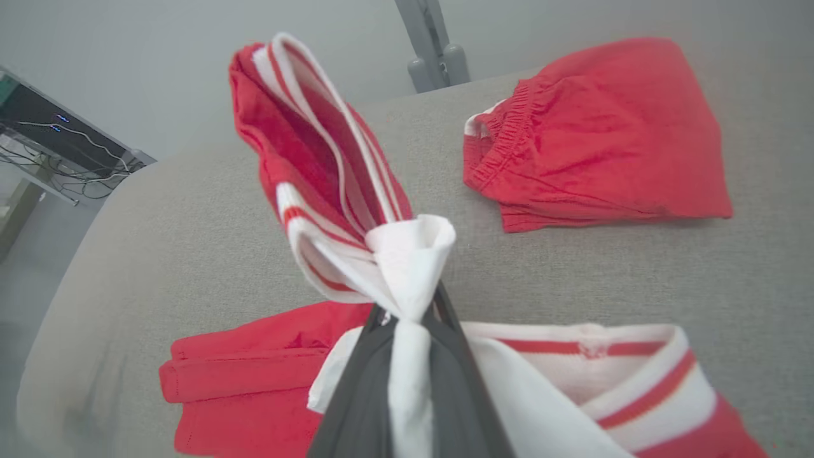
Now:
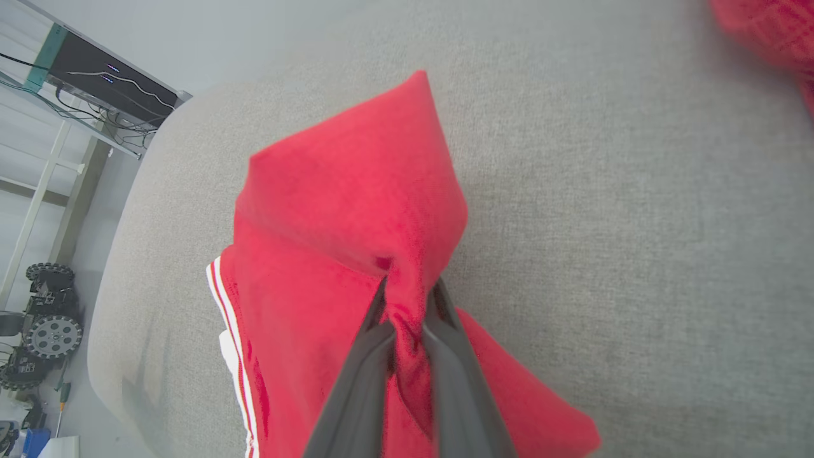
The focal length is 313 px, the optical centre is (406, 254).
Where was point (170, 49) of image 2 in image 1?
[131, 116]
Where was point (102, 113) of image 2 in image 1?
[38, 157]
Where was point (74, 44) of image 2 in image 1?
[24, 95]
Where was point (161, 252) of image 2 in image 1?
[117, 294]
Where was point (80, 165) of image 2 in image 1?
[4, 207]
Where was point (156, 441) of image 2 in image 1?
[99, 457]
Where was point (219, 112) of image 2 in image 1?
[180, 182]
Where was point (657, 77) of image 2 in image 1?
[441, 196]
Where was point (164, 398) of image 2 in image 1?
[111, 418]
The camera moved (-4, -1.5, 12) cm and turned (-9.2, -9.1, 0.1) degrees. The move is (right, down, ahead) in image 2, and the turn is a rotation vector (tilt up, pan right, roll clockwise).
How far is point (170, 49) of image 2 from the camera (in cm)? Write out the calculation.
Match in image 1: (131, 116)
Lens distortion: too large to triangulate
Depth: about 68.0 cm
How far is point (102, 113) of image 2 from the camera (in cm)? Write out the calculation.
Match in image 1: (38, 157)
Lens distortion: too large to triangulate
Depth: about 127.5 cm
